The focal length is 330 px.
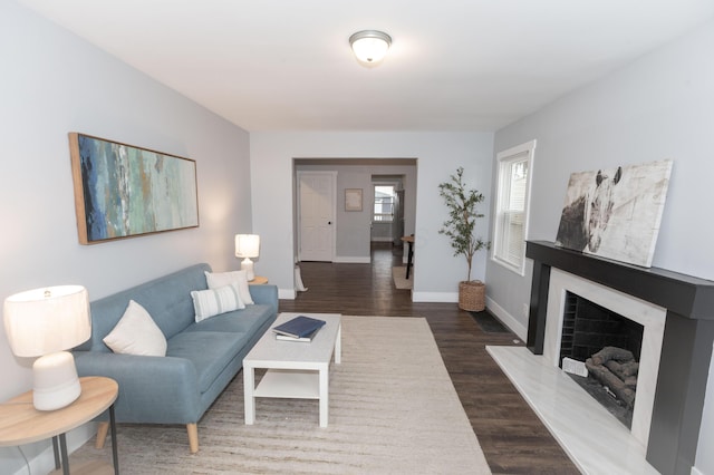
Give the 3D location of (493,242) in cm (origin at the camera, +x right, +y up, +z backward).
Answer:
(189, -7, -452)

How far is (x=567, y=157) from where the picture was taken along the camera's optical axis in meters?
2.86

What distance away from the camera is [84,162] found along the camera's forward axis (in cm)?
199

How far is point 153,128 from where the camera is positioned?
8.84 feet

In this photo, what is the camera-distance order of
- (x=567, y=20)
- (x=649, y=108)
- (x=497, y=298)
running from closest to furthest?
(x=567, y=20) → (x=649, y=108) → (x=497, y=298)

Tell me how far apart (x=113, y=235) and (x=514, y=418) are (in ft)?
9.95

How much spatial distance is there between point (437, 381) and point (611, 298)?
142 cm

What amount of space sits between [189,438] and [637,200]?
310 centimetres

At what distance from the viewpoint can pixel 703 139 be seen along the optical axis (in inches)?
66.9

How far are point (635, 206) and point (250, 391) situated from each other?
2730 mm

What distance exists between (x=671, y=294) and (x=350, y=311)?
130 inches

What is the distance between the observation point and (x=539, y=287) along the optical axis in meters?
3.14

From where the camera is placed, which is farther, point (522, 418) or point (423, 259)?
point (423, 259)

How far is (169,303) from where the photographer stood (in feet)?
8.33

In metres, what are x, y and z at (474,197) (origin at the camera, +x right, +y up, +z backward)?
(1.64, 0.55, -4.56)

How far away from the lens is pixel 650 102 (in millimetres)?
2039

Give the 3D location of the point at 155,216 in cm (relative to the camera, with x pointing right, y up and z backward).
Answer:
(-165, 17, -267)

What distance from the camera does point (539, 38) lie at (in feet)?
6.28

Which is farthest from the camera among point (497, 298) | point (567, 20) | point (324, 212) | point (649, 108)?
point (324, 212)

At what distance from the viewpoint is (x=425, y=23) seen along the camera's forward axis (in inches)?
70.1

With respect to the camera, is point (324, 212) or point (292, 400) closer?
point (292, 400)

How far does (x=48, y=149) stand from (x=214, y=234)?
78.4 inches

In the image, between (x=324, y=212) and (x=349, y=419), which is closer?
(x=349, y=419)
